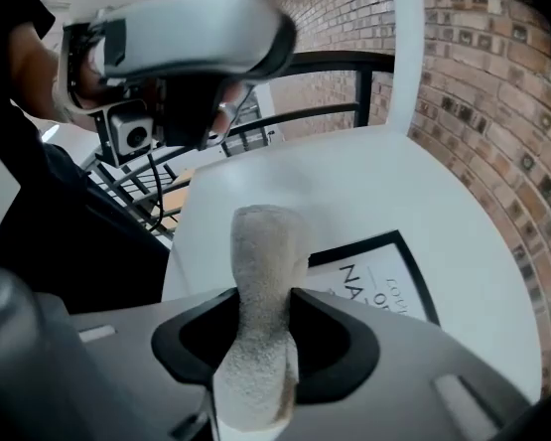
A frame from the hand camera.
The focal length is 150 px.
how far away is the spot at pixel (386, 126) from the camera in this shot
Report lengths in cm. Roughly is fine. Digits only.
34
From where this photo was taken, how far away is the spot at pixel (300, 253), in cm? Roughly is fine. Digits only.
11
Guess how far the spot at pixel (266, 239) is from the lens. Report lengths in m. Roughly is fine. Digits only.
0.10
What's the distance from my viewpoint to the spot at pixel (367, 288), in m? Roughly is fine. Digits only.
0.14
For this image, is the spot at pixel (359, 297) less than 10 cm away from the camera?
no
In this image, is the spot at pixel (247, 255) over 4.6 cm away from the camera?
yes
